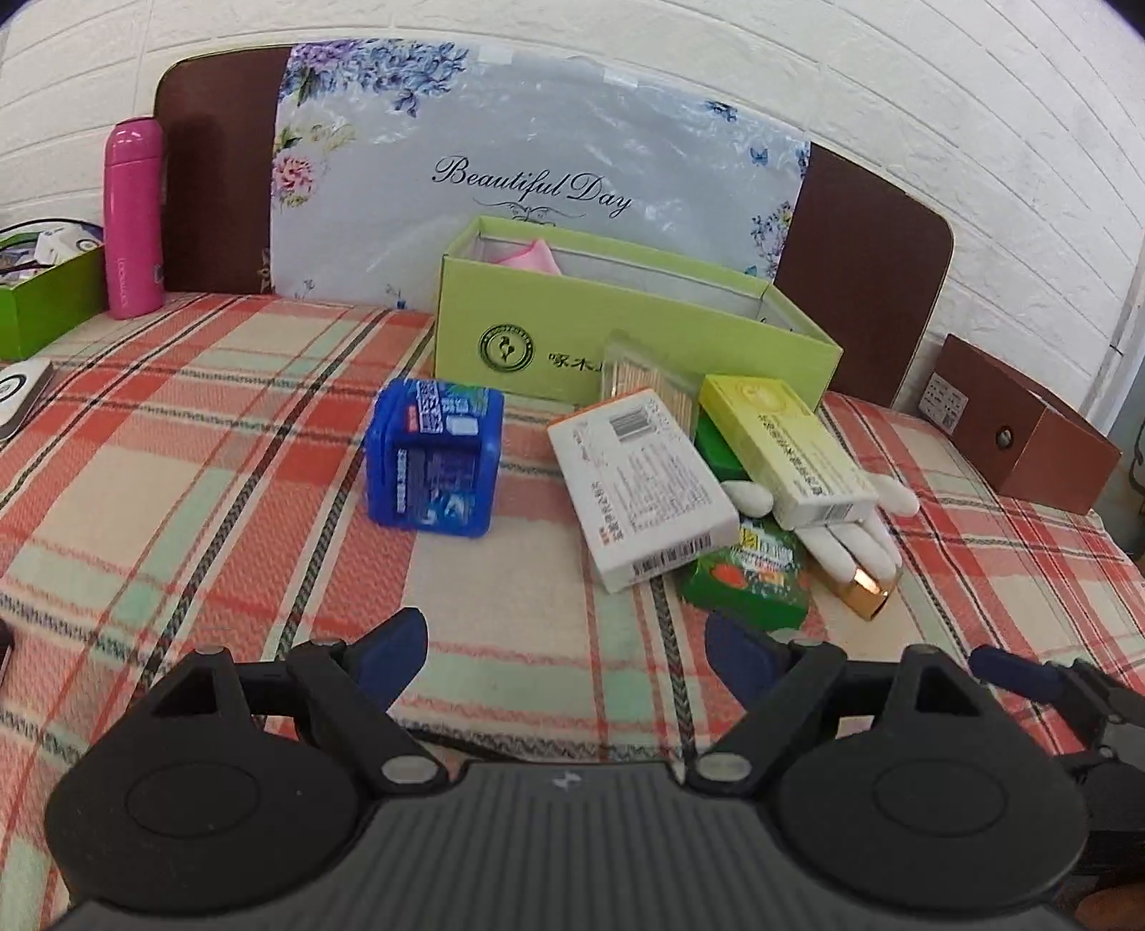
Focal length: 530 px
Is the width of the blue cube box at pixel (x=434, y=459) small enough for fingers that open to 10 cm? Write 1 for yes and 0 for no.
1

In the camera view, which way is the blue cube box at pixel (x=434, y=459) from the yellow-green carton at pixel (x=788, y=448): left or right?
Left

Left or right: which way does the floral board at pixel (x=537, y=180) travel to reach the yellow-green carton at pixel (x=788, y=448) in this shot?
Right

